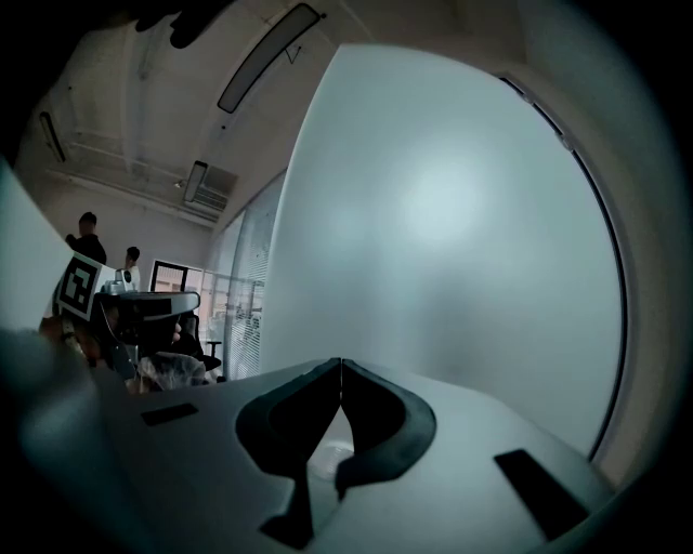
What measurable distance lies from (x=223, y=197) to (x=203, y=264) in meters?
1.909

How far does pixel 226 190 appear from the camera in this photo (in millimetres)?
3079

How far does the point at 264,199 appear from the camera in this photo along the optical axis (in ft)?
4.831

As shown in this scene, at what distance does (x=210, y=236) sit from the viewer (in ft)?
12.077

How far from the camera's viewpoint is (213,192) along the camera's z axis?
2.800 metres

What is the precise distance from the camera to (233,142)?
1.964 metres

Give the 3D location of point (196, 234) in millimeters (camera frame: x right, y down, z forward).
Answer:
(-3924, -1107, 3390)

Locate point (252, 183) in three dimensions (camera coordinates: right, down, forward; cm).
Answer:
(-130.4, -131.3, 196.2)

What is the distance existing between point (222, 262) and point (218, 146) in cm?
208.2

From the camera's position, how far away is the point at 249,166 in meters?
2.495

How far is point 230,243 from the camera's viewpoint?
6.612ft

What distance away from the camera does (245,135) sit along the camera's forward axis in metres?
1.897

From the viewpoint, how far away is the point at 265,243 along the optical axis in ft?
4.029

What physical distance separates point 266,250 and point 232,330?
0.965m

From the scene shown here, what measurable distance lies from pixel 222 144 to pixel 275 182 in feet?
6.634

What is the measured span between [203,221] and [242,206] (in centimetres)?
237.5

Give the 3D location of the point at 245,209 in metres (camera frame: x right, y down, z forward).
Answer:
(-1.305, -0.874, 1.868)
